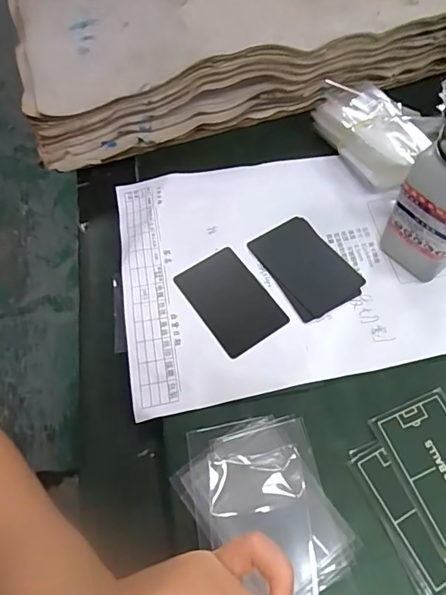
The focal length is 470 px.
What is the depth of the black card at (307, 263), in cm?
38.4
